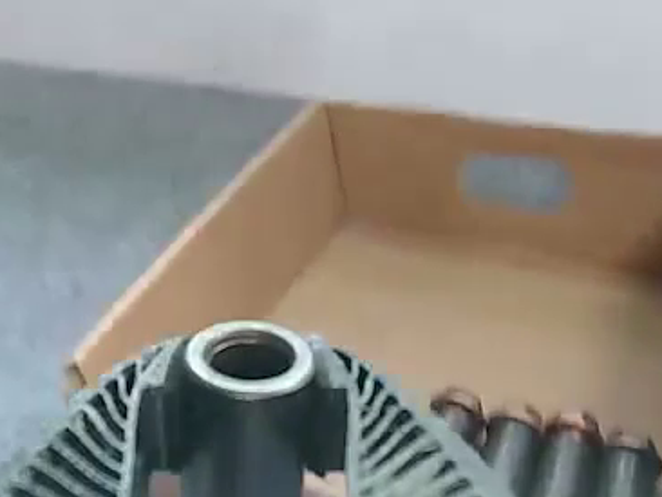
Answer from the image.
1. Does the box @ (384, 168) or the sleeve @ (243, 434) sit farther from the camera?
the box
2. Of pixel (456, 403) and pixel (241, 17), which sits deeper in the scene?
pixel (241, 17)
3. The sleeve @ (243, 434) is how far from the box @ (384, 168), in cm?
approx. 29.0 cm
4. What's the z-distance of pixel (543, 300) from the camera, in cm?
approx. 35.5 cm
